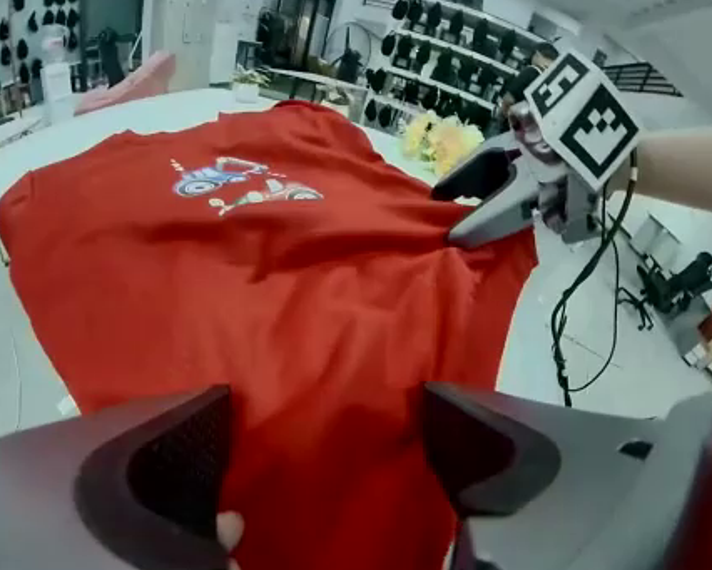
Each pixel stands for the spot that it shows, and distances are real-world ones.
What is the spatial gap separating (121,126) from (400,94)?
2.94 m

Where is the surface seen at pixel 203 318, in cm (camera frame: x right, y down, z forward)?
(-7.8, 1.9, 11.6)

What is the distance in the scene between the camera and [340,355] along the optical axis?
13.1cm

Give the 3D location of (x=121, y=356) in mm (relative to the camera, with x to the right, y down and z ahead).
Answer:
(-111, 38, 91)

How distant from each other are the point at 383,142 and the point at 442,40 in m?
2.69

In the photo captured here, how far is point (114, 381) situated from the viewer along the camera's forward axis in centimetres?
8.6

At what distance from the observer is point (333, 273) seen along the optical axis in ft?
0.53

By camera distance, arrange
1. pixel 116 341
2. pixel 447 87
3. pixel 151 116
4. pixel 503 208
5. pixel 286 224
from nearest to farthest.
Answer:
pixel 116 341 < pixel 286 224 < pixel 503 208 < pixel 151 116 < pixel 447 87

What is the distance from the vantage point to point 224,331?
0.12m

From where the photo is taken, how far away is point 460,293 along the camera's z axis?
0.17 meters

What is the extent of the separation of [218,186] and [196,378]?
16.7cm

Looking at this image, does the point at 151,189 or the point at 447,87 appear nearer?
the point at 151,189

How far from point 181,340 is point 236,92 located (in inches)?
23.30

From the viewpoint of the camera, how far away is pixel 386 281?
169 mm

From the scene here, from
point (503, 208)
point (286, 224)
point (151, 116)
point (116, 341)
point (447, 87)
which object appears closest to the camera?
point (116, 341)

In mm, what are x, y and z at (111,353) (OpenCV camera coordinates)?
(-117, 36, 89)

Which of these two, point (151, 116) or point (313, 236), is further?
point (151, 116)

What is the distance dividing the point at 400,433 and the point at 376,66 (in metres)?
3.25

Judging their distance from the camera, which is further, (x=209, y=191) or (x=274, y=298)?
(x=209, y=191)

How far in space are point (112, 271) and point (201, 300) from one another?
60 millimetres

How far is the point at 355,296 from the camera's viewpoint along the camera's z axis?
15.5cm

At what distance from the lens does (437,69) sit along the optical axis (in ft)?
6.75

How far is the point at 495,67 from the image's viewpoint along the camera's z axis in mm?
1850
